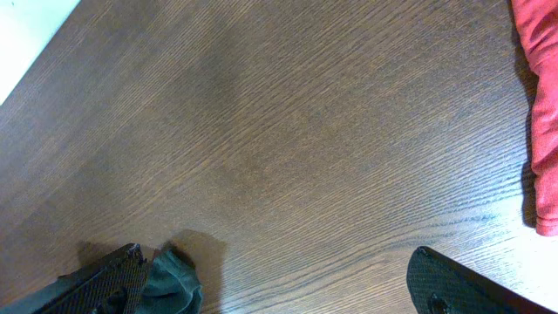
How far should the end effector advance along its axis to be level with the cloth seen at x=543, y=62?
About 13.8 centimetres.

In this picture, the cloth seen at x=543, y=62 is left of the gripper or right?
For the cloth seen at x=543, y=62, it's right.

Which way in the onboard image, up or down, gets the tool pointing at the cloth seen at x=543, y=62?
The answer is up.

